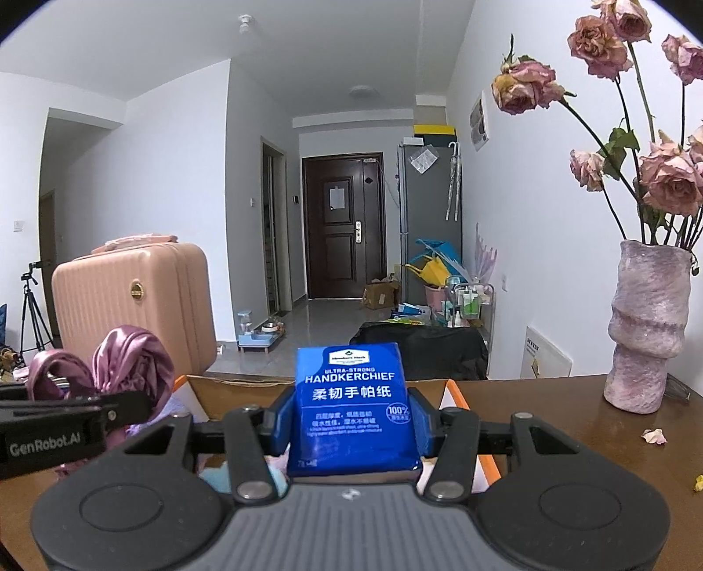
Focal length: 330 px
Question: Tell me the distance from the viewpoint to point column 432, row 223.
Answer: 2.75 m

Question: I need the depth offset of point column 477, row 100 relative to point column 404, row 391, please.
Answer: 1.58 m

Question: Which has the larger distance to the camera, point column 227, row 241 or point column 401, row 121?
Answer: Point column 401, row 121

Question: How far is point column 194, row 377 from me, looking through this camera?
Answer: 0.37 m

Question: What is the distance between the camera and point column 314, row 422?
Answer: 0.12 m

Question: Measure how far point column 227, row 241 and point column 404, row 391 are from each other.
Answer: 2.76 m

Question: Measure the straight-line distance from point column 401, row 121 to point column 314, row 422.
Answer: 4.65 m

